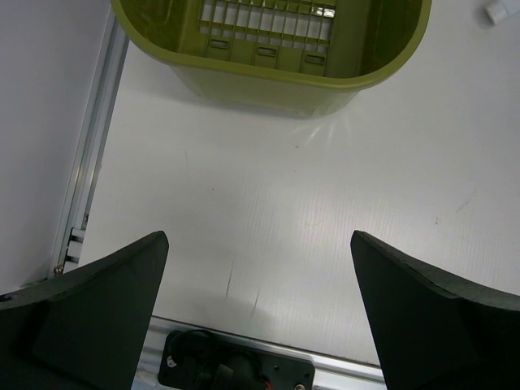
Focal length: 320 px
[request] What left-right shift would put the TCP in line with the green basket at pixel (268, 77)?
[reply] right 7 mm
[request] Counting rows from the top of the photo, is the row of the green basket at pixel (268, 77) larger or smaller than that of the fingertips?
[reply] smaller
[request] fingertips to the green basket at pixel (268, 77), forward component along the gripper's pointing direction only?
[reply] 164 mm
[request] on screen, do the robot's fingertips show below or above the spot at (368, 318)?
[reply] above
